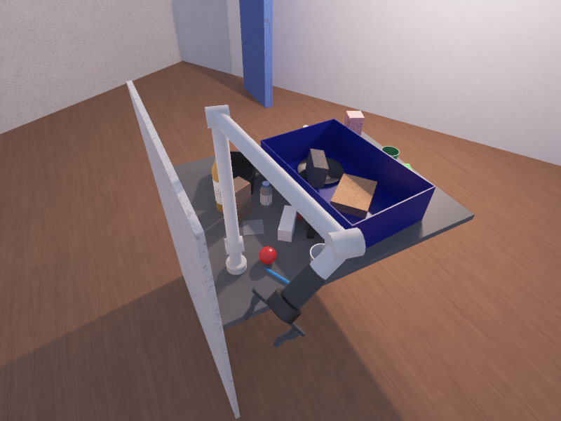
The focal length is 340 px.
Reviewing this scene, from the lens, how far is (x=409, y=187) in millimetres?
1346

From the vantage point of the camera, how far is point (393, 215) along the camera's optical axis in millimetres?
1191

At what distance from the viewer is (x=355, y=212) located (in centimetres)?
134.5

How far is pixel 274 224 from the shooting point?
4.325ft

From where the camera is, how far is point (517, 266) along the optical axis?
220.9 cm

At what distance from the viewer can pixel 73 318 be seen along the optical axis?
74.10 inches

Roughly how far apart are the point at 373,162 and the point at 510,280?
1.39 m

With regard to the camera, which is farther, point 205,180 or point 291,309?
point 205,180

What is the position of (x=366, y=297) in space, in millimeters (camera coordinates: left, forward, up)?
(-512, 2013, -520)

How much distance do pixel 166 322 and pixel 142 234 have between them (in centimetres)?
74.6

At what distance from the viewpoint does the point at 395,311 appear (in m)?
1.95

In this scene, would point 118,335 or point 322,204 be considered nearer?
point 322,204

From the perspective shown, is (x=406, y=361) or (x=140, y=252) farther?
(x=140, y=252)

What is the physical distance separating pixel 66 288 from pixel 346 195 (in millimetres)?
1759

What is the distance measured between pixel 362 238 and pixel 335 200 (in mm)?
774

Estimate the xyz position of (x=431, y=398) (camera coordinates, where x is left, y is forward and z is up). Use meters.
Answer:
(-0.721, 1.612, -0.895)

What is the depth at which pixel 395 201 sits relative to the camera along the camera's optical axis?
4.688 feet

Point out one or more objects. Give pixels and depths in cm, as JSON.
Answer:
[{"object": "block", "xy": [287, 224], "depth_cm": 124.2}, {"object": "box", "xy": [316, 168], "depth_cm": 138.2}, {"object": "tile", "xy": [253, 227], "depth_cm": 129.9}]
